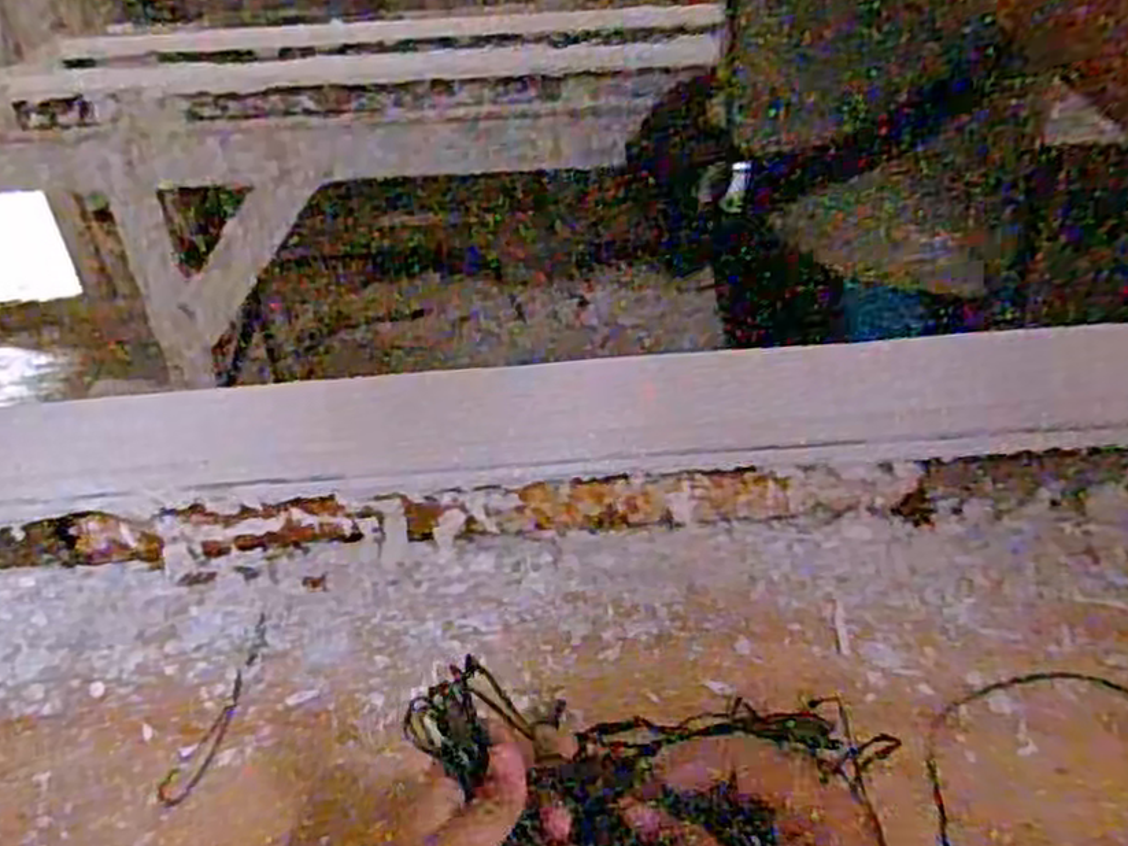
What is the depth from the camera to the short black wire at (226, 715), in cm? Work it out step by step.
Edges: (267, 627), (160, 807)
Actual size across the line of sight ≈ 12.2 cm
Apparent size = sqrt((267 - 160)^2 + (807 - 627)^2) = 209 px
Focal length ≈ 980 px
Distance = focal length * actual size / apparent size = 980 * 12.2 / 209 = 57.2 cm
